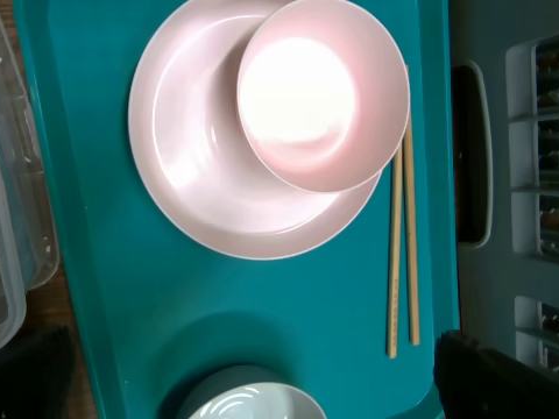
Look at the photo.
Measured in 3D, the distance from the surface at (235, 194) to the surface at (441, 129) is 17.9 cm.
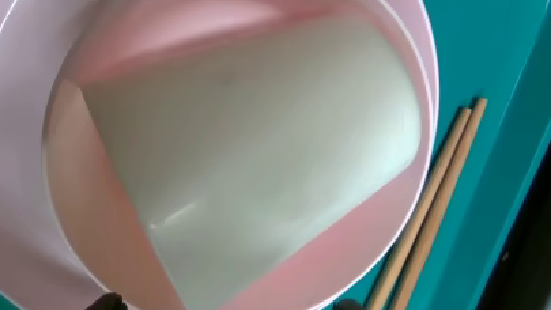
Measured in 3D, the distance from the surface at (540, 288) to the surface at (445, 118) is 9.5 cm.
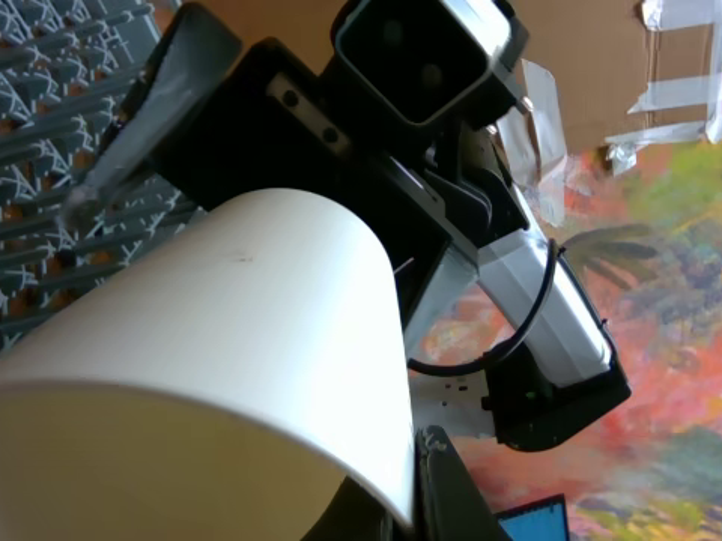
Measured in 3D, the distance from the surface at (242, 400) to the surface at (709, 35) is 99.8 cm.
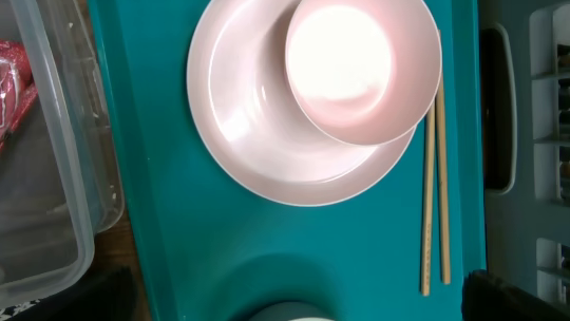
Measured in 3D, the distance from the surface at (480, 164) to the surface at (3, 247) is 38.0 cm.
